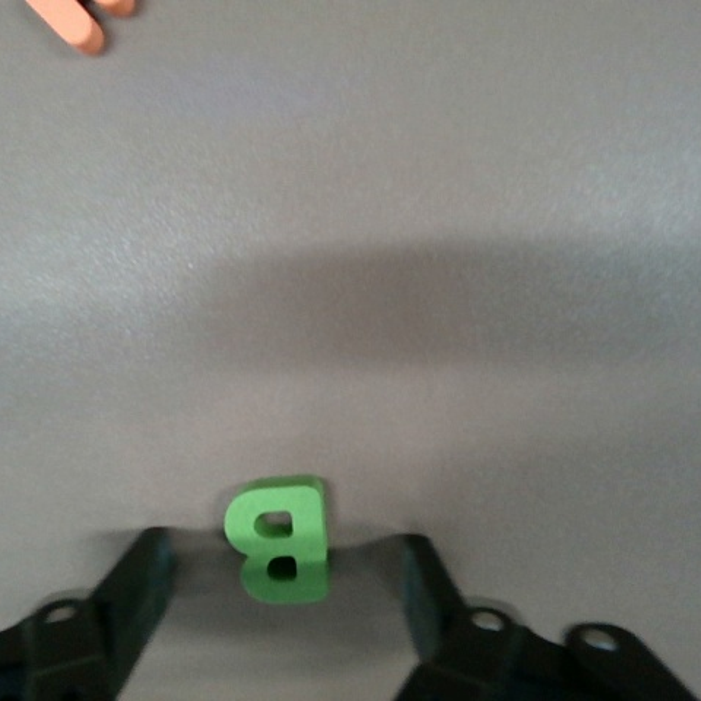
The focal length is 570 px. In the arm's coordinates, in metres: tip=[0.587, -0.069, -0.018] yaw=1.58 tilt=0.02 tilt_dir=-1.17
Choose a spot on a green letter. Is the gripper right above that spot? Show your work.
Green letter: at (285, 570)
Where the gripper would land: (286, 570)
Gap right in the picture: about 0.001 m
Gap up in the picture: about 0.009 m
Picture right, in the arm's axes = (cos(yaw), sin(yaw)) = (cos(1.58), sin(1.58)) = (-0.009, 1.000)
Picture up, in the arm's axes = (-sin(yaw), cos(yaw)) = (-1.000, -0.009)
Move = gap right * picture right + gap up * picture up = 0.001 * (-0.009, 1.000) + 0.009 * (-1.000, -0.009) = (-0.009, 0.001) m
Target = tip + move = (0.587, -0.069) + (-0.009, 0.001) = (0.578, -0.068) m
Length of the move = sqrt((-0.009)^2 + 0.001^2) = 0.009 m
Lined up (within 0.02 m)? 0.009 < 0.02, so yes
